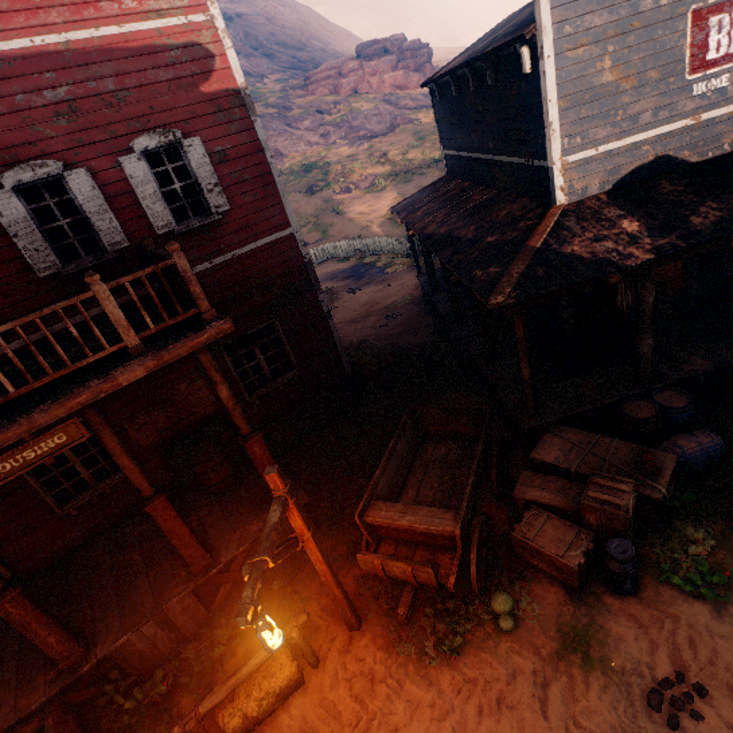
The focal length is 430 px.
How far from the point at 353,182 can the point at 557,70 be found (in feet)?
98.7

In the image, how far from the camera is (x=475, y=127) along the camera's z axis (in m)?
10.8

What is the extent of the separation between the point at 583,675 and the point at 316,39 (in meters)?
81.5

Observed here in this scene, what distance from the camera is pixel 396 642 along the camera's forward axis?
6.54 metres

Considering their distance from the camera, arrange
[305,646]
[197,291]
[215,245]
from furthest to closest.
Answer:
[215,245]
[305,646]
[197,291]

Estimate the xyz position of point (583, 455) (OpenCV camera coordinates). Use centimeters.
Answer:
(367, 148, 717)

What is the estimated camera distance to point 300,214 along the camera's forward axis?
31.6 m

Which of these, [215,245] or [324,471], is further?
[324,471]

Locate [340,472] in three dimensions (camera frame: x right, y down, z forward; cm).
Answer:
(-56, 238, 993)

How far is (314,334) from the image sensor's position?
10.7 m

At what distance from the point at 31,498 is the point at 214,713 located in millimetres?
5227

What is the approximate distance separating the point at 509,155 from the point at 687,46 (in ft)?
11.3

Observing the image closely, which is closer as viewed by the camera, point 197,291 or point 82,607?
point 197,291

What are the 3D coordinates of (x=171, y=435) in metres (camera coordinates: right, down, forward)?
(-4.12, 1.43, 9.44)

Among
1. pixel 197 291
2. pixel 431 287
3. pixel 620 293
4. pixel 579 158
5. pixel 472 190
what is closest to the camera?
pixel 197 291

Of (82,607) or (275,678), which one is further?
(82,607)

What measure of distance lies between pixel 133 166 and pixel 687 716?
11.2 meters

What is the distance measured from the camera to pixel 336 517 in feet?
29.2

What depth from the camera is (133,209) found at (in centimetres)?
795

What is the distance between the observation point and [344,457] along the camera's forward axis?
34.1 feet

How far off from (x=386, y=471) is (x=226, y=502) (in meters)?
3.49

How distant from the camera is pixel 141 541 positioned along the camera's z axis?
857cm

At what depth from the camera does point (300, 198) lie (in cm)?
3433
